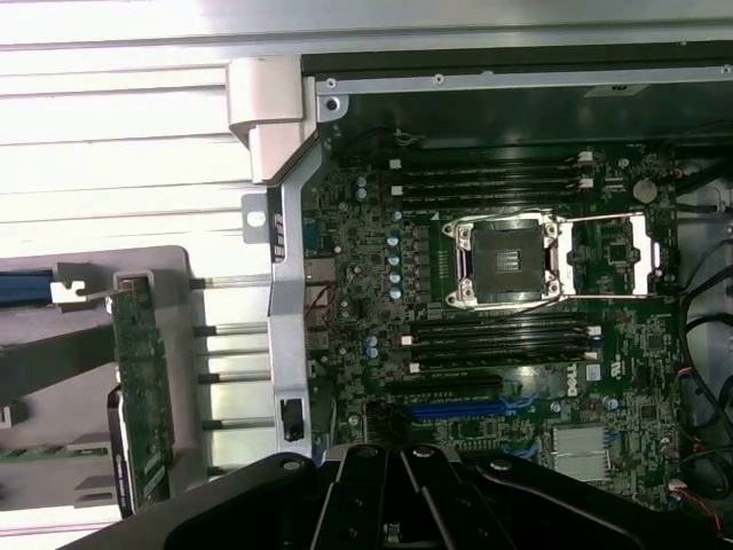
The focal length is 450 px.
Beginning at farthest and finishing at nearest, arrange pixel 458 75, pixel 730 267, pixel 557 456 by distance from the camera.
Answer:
pixel 557 456 → pixel 730 267 → pixel 458 75

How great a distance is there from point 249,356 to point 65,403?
0.155 meters

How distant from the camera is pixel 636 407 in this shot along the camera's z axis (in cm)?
36.7

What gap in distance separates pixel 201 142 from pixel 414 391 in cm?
26.6

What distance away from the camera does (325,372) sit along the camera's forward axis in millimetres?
359

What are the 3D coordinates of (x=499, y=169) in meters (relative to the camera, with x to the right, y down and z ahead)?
(0.106, -0.088, 0.356)

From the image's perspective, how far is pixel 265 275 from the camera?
0.373 m

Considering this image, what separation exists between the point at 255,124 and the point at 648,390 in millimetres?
363

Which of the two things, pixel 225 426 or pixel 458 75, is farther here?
pixel 225 426

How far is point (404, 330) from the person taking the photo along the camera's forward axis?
0.348 m

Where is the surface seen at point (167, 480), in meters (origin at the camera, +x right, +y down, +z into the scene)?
(-0.151, 0.153, 0.342)

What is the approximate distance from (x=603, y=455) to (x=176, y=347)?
14.15 inches

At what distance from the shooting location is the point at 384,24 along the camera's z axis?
36.6 centimetres

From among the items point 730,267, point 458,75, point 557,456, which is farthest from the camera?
point 557,456

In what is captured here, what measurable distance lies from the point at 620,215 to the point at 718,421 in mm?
188

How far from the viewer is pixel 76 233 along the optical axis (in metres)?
0.371

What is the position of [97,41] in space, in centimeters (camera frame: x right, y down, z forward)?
(-21.9, -19.5, 36.5)

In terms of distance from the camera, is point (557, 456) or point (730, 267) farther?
point (557, 456)

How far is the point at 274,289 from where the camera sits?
0.219 metres

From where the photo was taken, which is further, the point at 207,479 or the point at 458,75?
the point at 207,479

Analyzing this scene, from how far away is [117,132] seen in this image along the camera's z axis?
36.8cm

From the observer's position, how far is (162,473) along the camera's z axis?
0.334 metres

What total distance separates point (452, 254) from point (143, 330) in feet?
0.781
